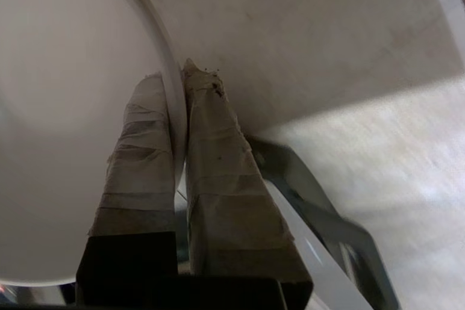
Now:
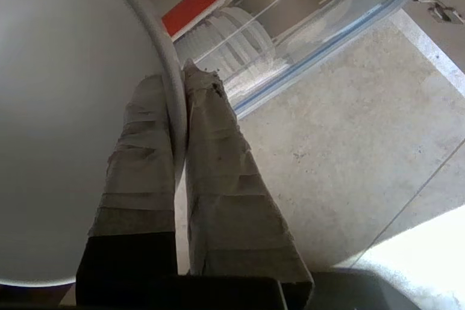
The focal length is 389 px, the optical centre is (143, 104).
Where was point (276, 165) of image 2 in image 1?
[228, 25]
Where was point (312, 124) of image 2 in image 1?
out of view
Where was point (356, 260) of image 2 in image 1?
[279, 135]
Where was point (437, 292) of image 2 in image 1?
[341, 176]
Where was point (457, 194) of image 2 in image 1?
[391, 85]
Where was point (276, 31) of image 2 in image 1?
out of view
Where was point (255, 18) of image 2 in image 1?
out of view
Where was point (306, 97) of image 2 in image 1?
out of view
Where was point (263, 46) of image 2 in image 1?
out of view
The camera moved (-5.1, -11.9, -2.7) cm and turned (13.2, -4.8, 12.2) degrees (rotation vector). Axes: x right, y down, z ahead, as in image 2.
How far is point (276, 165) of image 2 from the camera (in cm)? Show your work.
Same point in image 1: (228, 25)
Lens distortion: small
Corrected for the turn = (228, 25) rotated by (-13.2, 4.8, -12.2) degrees = (251, 95)
Disparity in y = 95 - 165 = -70 px
Pixels from centre = 95 - 104 = -9 px
Depth = (focal length * move down - pixels from centre * move ahead) / disparity = (389 * (-11.9) - (-9) * (-2.7)) / (-70) = (-4629.1 - 24.3) / (-70) = -4653.4 / (-70) = 66.5 cm
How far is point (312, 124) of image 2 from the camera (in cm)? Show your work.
Same point in image 1: out of view, so can't triangulate
Depth: about 62.3 cm
